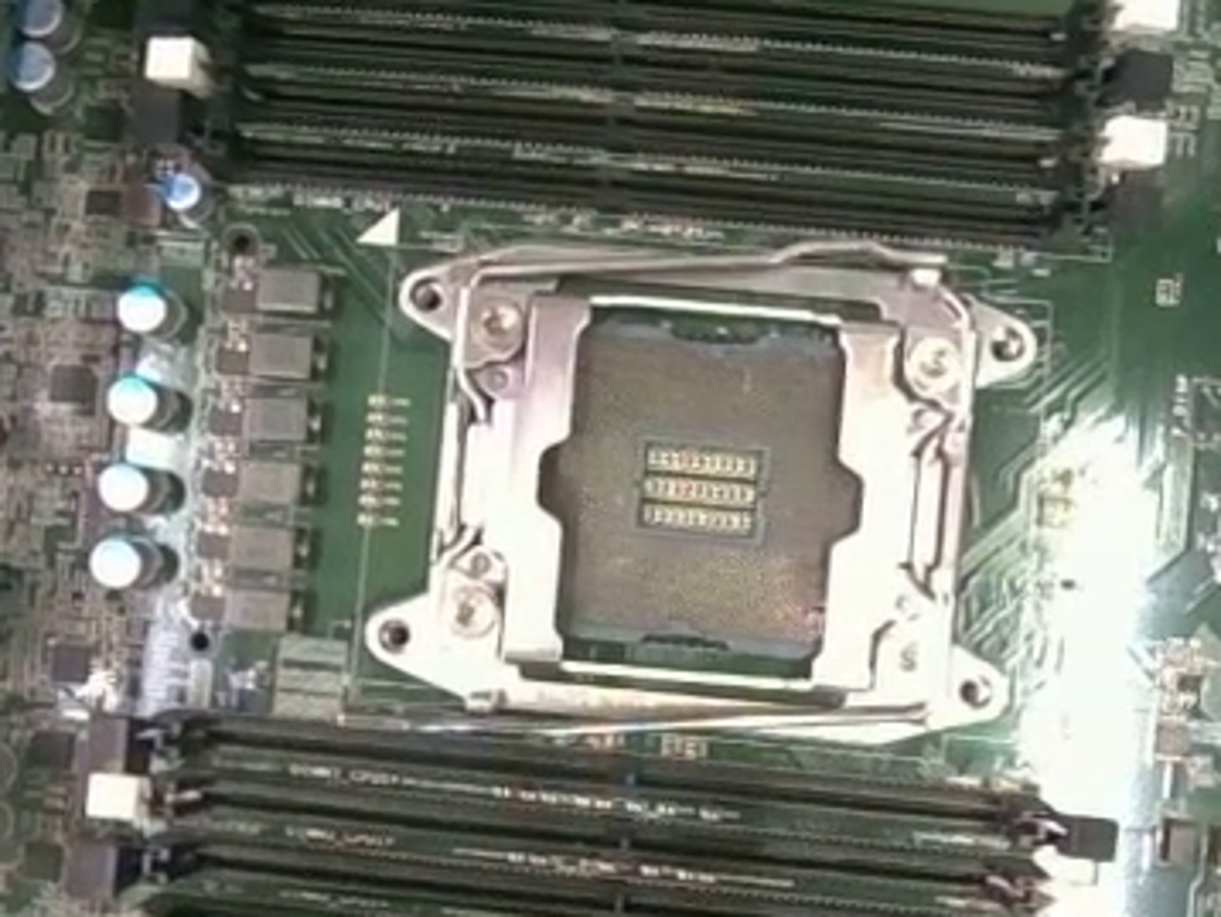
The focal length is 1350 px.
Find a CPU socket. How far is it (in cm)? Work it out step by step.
Location: (704, 468)
Opposite edges: (441, 459), (958, 502)
Size in the image = √((958 - 441)² + (502 - 459)²) = 519 px
Physical size ≈ 8.3 cm
Depth = focal length × physical size / size in the image = 1350 × 8.3 / 519 = 21.6 cm
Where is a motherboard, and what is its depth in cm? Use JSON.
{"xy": [574, 468], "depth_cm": 21.6}
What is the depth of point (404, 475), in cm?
22.1
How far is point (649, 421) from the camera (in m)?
0.216
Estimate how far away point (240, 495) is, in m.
0.217
